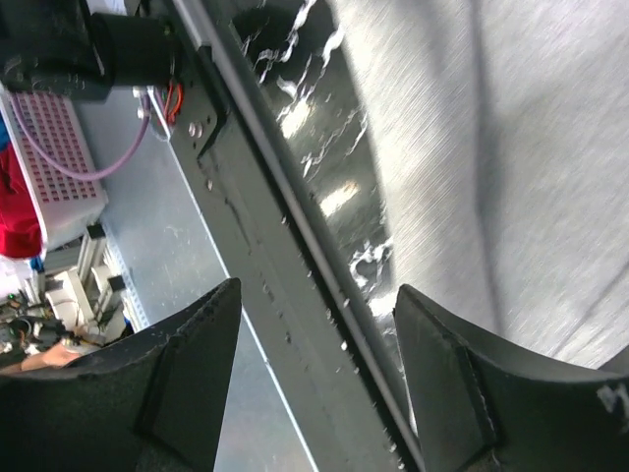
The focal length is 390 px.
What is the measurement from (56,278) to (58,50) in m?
0.78

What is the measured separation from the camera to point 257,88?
1.004 ft

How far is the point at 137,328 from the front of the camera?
717mm

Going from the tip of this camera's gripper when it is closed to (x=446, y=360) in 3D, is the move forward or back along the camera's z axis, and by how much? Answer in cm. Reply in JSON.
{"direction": "back", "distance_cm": 6.1}

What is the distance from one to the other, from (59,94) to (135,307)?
18.54 inches

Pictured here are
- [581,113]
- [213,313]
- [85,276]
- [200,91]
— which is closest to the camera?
[213,313]

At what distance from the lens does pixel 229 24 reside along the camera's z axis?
311 mm

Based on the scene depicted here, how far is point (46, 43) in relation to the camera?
271 mm

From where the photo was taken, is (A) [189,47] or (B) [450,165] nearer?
(B) [450,165]

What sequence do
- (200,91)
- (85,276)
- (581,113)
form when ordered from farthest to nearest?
1. (85,276)
2. (200,91)
3. (581,113)

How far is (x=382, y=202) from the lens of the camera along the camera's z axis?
0.803 feet

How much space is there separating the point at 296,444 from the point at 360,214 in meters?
0.27

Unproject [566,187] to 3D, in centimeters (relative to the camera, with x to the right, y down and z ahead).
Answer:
(11.0, -2.4, 17.0)

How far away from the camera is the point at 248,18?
292 millimetres

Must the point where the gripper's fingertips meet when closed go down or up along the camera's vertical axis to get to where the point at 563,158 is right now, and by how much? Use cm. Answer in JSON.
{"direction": "up", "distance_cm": 5.5}

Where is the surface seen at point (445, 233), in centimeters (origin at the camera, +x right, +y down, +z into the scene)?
(7.2, -0.4, 21.9)

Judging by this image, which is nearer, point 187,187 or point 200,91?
point 200,91

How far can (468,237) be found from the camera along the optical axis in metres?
0.21

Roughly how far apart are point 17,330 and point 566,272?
0.92 meters

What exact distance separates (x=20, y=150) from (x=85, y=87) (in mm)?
338

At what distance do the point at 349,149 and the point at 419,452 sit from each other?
0.23m

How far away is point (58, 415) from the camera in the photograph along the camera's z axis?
51mm

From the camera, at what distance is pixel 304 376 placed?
13.85 inches

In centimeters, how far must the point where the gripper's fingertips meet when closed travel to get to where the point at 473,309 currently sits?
11.5

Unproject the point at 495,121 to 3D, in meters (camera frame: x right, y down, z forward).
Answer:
(0.085, -0.057, 0.184)

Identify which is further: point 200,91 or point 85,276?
point 85,276

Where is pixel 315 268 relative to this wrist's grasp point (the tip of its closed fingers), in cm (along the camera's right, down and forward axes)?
(0.0, 0.4, 16.4)
